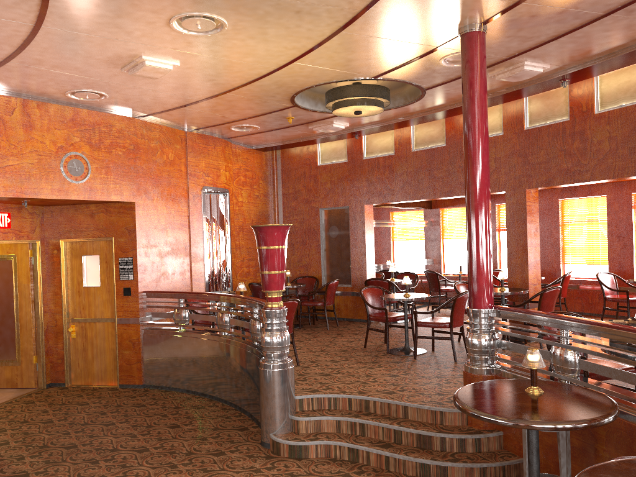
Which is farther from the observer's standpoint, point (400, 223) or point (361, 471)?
point (400, 223)

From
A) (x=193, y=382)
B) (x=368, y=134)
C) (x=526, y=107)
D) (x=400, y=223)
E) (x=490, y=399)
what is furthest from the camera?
(x=400, y=223)

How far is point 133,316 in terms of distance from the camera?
7.24 meters

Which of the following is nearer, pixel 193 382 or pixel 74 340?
pixel 193 382

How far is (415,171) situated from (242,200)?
3016 millimetres

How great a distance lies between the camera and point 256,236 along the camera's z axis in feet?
16.5

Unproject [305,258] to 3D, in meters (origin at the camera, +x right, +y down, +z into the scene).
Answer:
(-0.23, 0.24, 10.38)

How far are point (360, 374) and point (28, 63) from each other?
177 inches

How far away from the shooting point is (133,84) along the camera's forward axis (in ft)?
19.4

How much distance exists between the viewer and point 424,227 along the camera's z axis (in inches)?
454

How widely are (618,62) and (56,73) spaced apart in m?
5.62

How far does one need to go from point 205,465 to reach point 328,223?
19.8 feet

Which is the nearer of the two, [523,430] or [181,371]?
[523,430]

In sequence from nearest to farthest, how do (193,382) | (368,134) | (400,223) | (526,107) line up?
(193,382)
(526,107)
(368,134)
(400,223)

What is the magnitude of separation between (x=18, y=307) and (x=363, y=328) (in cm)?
504

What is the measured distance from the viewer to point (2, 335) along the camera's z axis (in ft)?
24.5

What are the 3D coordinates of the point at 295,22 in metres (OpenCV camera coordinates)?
(-0.18, -1.78, 4.37)

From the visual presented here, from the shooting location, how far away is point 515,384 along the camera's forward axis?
10.9 ft

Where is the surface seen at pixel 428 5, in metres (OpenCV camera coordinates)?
(0.83, -1.81, 4.14)

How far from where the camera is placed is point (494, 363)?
15.1 feet

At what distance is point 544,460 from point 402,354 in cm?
287

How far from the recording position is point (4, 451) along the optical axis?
16.8 feet

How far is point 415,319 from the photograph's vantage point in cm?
661
